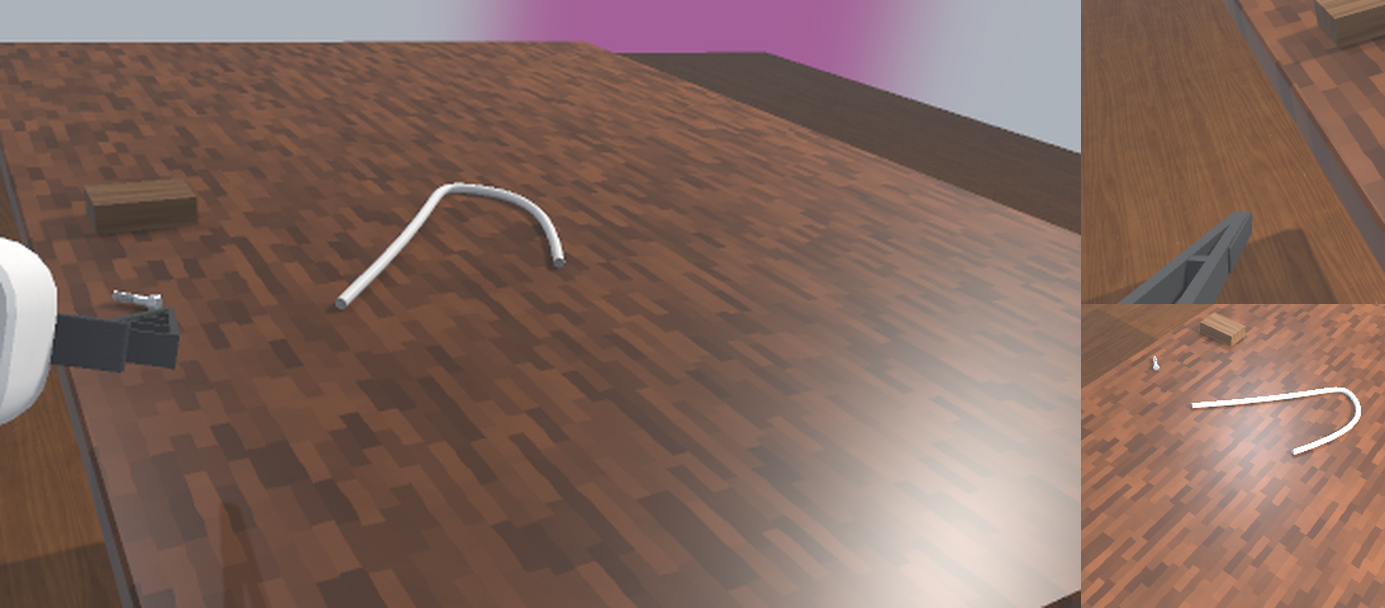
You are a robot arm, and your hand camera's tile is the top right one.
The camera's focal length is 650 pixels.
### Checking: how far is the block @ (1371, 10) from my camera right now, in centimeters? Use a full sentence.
Seen from the camera, the block @ (1371, 10) lies at a depth of 37 cm.

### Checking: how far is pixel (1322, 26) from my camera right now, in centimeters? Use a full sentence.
Seen from the camera, pixel (1322, 26) lies at a depth of 39 cm.

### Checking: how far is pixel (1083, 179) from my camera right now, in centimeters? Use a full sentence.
Seen from the camera, pixel (1083, 179) lies at a depth of 192 cm.

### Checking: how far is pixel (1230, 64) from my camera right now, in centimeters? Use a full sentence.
Seen from the camera, pixel (1230, 64) lies at a depth of 231 cm.

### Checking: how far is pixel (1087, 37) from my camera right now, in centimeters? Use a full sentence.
Seen from the camera, pixel (1087, 37) lies at a depth of 275 cm.

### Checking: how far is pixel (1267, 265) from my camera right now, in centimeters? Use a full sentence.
Seen from the camera, pixel (1267, 265) lies at a depth of 148 cm.

